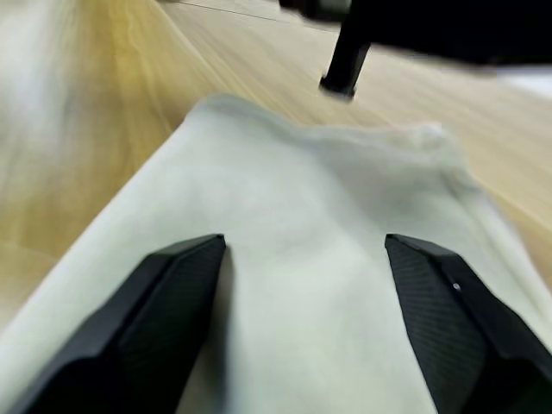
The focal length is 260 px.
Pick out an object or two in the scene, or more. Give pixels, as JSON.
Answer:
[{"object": "T-shirt", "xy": [301, 215]}]

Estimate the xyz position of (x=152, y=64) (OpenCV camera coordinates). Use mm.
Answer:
(-116, -144, 238)

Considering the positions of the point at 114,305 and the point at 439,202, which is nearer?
the point at 114,305

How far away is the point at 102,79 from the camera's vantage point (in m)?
0.20

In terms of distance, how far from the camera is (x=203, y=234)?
103mm

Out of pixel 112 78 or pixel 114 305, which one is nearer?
pixel 114 305

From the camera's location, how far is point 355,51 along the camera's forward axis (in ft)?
0.38

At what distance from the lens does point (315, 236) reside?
11.4 centimetres

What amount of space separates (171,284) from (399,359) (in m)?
0.07

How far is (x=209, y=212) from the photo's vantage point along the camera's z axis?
116 mm

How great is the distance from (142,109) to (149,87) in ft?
0.12

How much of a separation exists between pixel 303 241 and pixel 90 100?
182 millimetres

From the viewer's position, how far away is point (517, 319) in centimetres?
5.6

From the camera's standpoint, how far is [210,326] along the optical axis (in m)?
0.08

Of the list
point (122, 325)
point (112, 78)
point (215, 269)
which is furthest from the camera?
point (112, 78)

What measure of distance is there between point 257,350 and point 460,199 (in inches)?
5.37

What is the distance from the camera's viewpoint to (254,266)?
10.1 centimetres

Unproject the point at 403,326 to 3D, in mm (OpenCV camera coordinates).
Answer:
(42, 36, 90)
